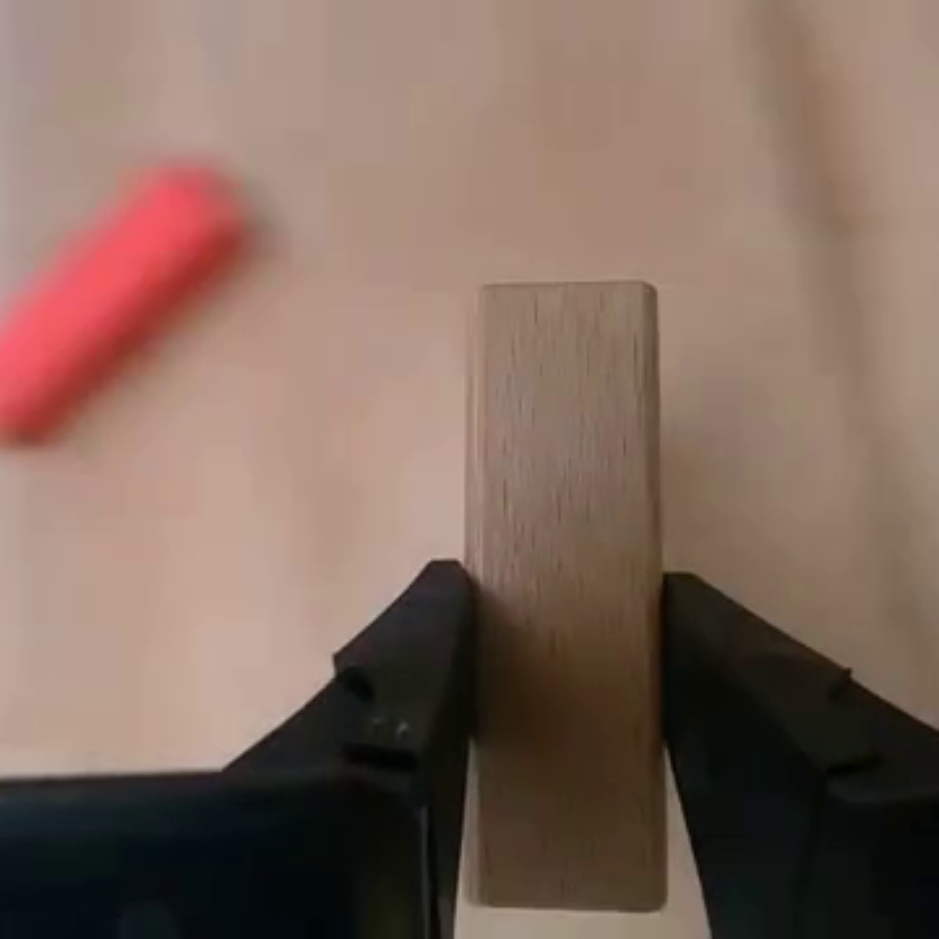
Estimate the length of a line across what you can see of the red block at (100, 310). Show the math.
Physical size ~ 2.4 cm
Edges: (57, 265), (134, 346)
Size in the image = sqrt((134 - 57)**2 + (346 - 265)**2) = 112 px
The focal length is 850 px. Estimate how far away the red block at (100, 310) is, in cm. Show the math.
Distance = focal length * physical size / size in the image = 850 * 2.4 / 112 = 18.2 cm
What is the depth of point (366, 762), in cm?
6.2
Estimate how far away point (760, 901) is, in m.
0.07
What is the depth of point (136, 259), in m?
0.18
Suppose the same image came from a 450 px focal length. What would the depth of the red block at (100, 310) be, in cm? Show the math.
Distance = focal length * physical size / size in the image = 450 * 2.4 / 112 = 9.6 cm
